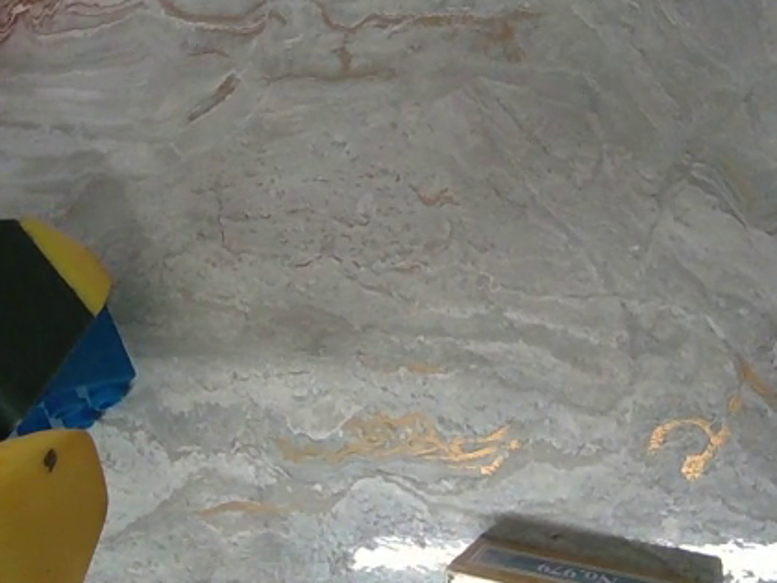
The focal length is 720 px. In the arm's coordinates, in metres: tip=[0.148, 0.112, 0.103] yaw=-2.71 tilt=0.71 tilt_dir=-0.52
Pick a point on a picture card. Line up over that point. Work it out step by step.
Picture card: at (587, 580)
Where the gripper would land: (628, 371)
Gap right in the picture ≈ -0.008 m
Gap up in the picture ≈ -0.047 m
Picture right, in the arm's axes = (cos(yaw), sin(yaw)) = (cos(-2.71), sin(-2.71)) = (-0.908, -0.418)
Picture up, in the arm's axes = (-sin(yaw), cos(yaw)) = (0.418, -0.908)
Move = gap right × picture right + gap up × picture up = -0.008 × (-0.908, -0.418) + (-0.047) × (0.418, -0.908) = (-0.012, 0.046) m
Goal = tip + move = (0.148, 0.112) + (-0.012, 0.046) = (0.136, 0.158) m
Distance to move = √((-0.012)² + 0.046²) = 0.048 m
Lined up before moving (within 0.02 m)? 0.048 ≥ 0.02, so no
